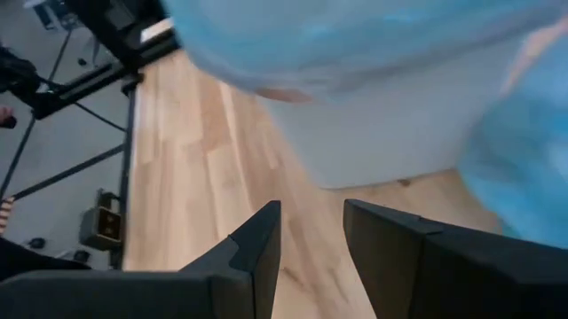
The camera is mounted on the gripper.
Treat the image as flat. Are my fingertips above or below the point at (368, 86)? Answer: Below.
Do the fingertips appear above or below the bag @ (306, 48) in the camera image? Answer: Below.
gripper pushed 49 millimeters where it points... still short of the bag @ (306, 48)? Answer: Yes.
